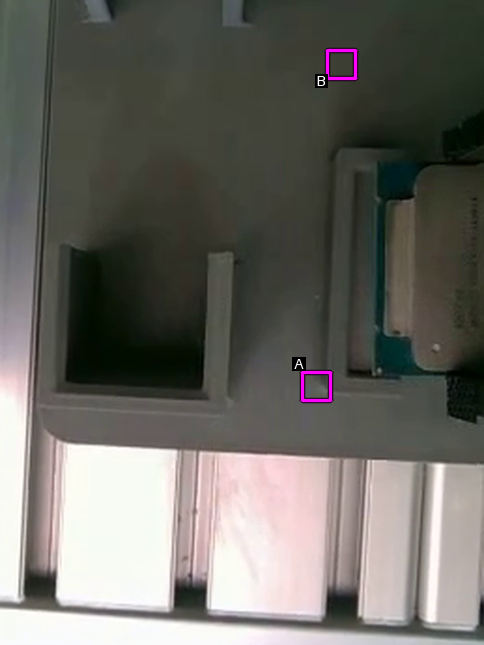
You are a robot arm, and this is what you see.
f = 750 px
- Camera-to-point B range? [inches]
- Approximately 7.4 inches
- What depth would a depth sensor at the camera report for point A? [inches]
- Approximately 7.4 inches
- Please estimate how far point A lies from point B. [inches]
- Approximately 3.2 inches
